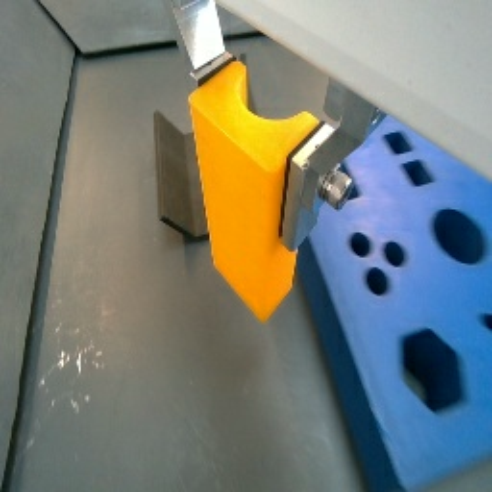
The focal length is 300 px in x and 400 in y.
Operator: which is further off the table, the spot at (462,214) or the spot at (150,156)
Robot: The spot at (462,214).
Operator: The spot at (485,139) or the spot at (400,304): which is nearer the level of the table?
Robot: The spot at (400,304).
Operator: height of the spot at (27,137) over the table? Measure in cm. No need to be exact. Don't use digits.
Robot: Three centimetres.
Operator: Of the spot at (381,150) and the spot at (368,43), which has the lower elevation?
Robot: The spot at (381,150).
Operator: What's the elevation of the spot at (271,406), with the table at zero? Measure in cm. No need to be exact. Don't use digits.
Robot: Zero centimetres.
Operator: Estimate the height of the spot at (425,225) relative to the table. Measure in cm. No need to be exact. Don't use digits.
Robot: Five centimetres.
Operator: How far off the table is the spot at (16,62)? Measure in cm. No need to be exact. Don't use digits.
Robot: Five centimetres.
